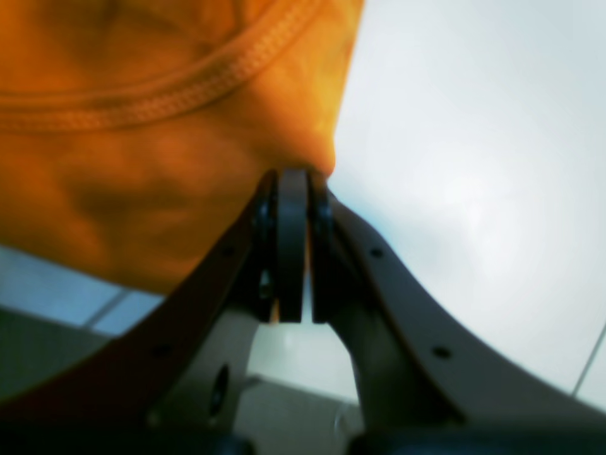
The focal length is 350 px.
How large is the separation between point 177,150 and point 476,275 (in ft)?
0.411

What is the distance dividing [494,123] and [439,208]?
3.3 centimetres

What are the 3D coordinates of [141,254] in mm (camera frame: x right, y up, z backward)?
(-67, -11, -142)

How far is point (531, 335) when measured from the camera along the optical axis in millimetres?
135

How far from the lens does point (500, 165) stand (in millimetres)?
121

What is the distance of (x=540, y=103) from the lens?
11.5 centimetres

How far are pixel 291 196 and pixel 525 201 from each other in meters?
0.088

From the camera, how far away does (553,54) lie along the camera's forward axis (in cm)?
11.1

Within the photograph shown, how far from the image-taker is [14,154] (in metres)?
0.137

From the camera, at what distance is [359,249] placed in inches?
3.27

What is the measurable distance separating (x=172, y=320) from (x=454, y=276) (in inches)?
4.22

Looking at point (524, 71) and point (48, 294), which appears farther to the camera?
point (48, 294)

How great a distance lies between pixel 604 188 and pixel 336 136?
9.4 centimetres

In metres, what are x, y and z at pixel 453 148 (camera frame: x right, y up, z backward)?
(0.053, 0.028, -0.121)

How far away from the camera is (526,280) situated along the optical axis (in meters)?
0.130

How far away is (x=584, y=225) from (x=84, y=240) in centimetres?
19.4

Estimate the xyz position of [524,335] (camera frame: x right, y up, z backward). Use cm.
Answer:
(8.6, -4.2, -13.5)

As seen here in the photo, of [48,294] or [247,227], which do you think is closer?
[247,227]

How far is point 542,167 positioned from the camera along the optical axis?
12.0 cm

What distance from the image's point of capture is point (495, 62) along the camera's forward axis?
0.113m
